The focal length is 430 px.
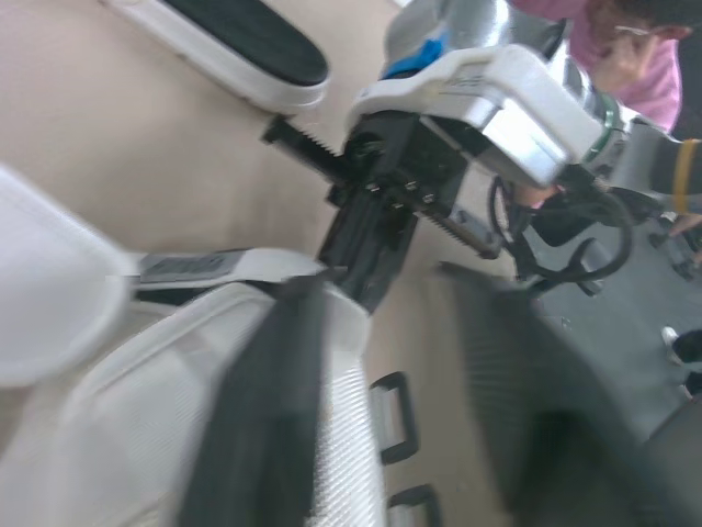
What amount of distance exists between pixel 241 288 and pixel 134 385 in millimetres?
36

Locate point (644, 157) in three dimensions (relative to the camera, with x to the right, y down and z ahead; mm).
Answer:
(203, -71, 299)

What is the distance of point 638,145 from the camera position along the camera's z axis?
29.7cm

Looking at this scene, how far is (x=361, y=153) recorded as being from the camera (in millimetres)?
197

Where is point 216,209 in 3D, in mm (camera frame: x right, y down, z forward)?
(-73, -27, 230)

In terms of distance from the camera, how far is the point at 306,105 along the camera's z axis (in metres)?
0.30

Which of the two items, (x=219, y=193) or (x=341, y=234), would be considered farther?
(x=219, y=193)

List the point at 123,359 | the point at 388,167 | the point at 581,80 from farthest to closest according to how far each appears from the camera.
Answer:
the point at 581,80
the point at 388,167
the point at 123,359

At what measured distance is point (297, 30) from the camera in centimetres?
31.5

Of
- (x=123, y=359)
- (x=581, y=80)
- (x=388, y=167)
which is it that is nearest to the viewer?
(x=123, y=359)

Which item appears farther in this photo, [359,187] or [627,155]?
[627,155]

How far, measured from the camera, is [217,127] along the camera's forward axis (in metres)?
0.26

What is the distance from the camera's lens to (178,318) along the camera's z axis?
0.375 ft

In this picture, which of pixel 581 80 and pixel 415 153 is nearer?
pixel 415 153

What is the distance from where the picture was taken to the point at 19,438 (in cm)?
12.7

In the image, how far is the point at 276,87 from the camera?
0.28 m

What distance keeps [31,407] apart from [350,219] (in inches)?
4.91

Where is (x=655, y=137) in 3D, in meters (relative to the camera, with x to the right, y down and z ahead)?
(0.211, -0.085, 0.300)

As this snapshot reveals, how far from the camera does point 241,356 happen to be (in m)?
0.07

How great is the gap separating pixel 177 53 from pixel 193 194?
106mm

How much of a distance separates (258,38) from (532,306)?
0.27 m

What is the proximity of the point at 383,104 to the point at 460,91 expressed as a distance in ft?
0.16

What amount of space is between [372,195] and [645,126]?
23.6 centimetres
